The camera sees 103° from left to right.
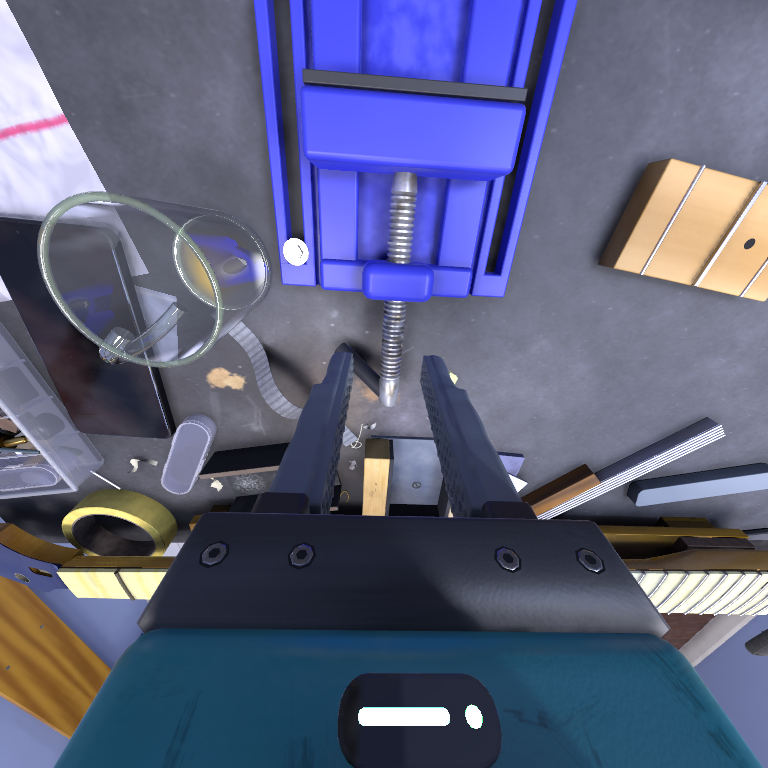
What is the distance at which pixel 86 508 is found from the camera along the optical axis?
0.896 ft

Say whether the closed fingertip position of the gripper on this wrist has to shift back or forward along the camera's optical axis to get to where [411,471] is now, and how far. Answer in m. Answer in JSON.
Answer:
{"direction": "forward", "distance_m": 0.113}

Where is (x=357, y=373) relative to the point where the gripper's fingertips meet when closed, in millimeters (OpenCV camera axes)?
(-20, 2, 43)

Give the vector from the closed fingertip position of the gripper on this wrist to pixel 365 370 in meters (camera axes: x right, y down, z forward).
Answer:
(-0.015, 0.000, 0.041)

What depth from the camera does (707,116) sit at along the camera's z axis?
16.3 centimetres

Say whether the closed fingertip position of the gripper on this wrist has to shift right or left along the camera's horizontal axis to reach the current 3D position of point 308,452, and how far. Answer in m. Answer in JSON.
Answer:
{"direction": "left", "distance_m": 0.025}

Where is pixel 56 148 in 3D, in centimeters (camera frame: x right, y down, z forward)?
(-18.0, -13.0, 16.6)

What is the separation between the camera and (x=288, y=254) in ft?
0.582

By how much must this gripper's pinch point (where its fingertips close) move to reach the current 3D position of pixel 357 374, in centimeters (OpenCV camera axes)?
(-2.0, 0.3, 4.4)

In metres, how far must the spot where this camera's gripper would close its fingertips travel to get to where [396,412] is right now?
0.093

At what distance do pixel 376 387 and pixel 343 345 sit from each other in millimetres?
38

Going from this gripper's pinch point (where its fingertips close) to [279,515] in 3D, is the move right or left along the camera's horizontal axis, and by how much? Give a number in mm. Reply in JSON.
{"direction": "left", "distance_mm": 23}

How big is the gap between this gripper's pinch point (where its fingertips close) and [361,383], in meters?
0.075

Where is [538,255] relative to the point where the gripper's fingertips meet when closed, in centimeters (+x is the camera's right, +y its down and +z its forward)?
(9.9, -7.4, 2.8)

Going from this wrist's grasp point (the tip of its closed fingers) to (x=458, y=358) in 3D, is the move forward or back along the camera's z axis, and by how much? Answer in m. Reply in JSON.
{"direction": "forward", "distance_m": 0.063}

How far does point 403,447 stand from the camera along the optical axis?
10.52 inches

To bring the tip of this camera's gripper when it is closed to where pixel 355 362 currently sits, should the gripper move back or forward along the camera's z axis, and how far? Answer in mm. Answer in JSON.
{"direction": "forward", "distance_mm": 42}

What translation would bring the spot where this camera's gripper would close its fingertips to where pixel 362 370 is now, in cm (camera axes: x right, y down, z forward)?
(-1.7, 0.0, 4.1)
